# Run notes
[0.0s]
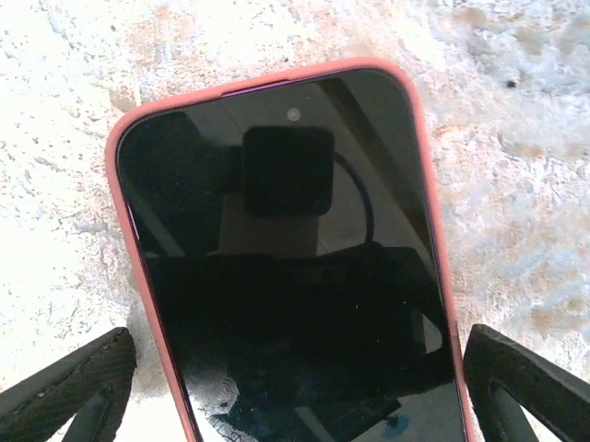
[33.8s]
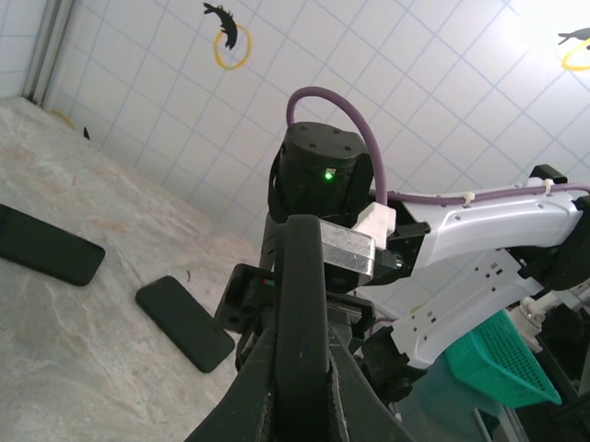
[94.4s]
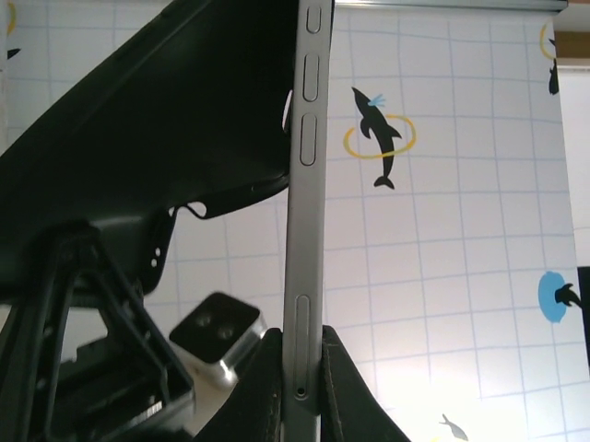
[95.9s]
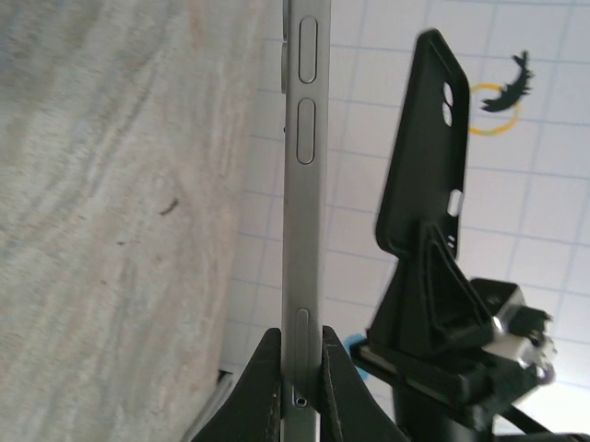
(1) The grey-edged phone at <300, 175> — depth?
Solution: The depth is 73 millimetres.
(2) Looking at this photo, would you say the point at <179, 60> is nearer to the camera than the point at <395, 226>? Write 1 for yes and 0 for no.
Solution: 0
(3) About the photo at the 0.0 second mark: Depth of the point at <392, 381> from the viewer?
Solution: Estimated at 96 millimetres.
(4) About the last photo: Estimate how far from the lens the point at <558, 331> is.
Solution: Somewhere near 488 millimetres.
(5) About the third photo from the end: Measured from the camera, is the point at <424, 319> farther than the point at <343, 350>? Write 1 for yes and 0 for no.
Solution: 1
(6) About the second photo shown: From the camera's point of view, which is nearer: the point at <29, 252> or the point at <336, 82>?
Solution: The point at <29, 252> is the nearer one.
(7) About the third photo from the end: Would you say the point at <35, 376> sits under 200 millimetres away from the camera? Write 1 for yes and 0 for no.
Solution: 0
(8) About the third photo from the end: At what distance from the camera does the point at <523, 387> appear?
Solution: About 804 millimetres from the camera.
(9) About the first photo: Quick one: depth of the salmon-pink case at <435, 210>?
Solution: Looks like 96 millimetres.
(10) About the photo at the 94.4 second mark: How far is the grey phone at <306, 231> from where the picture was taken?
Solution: Around 84 millimetres.
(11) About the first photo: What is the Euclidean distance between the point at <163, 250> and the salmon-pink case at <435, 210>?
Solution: Around 70 millimetres.
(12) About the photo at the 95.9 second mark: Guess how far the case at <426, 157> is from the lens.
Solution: Approximately 233 millimetres.
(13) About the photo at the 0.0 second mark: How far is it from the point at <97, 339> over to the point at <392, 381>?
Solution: Best guess: 75 millimetres.
